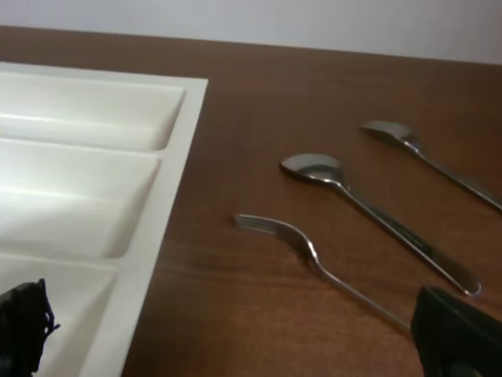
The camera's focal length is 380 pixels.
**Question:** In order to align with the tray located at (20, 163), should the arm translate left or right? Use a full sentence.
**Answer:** Aligning the TCP with the tray located at (20, 163) requires a shift to the left.

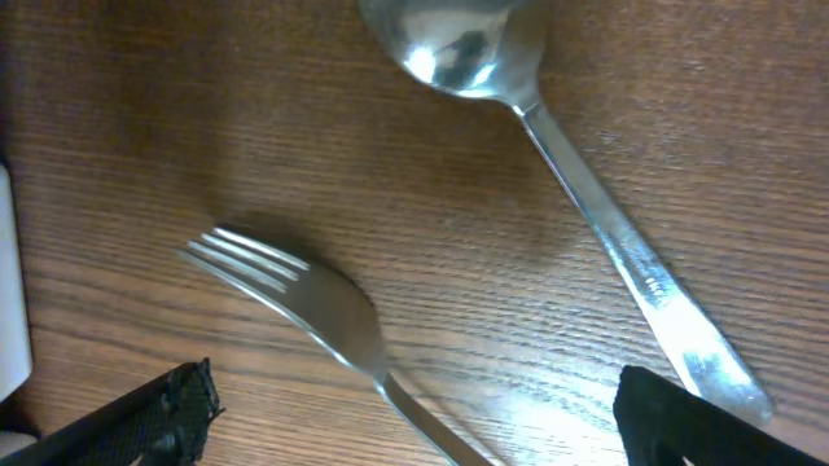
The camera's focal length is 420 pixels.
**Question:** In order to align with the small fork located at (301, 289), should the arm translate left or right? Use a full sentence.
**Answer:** Aligning the TCP with the small fork located at (301, 289) requires a shift to the left.

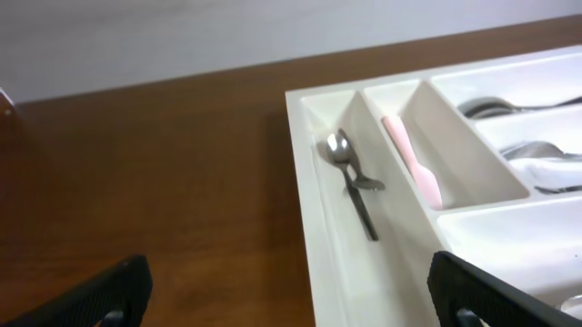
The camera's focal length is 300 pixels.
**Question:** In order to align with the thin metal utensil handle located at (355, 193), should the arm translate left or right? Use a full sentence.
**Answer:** Aligning the TCP with the thin metal utensil handle located at (355, 193) requires a shift to the right.

